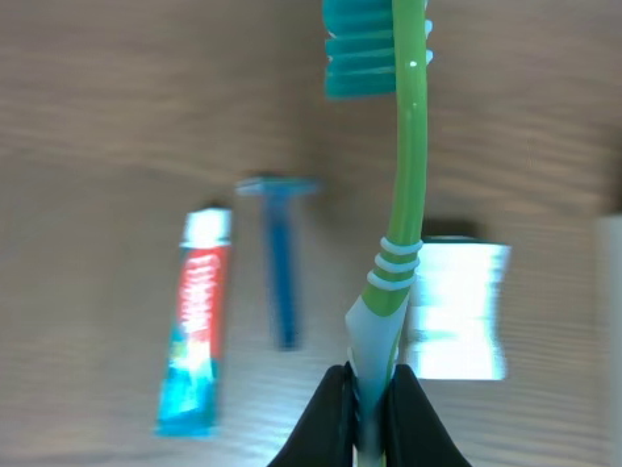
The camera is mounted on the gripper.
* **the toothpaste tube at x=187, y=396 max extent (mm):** 149
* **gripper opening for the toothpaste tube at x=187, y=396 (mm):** 32
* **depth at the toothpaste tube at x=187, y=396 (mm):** 277
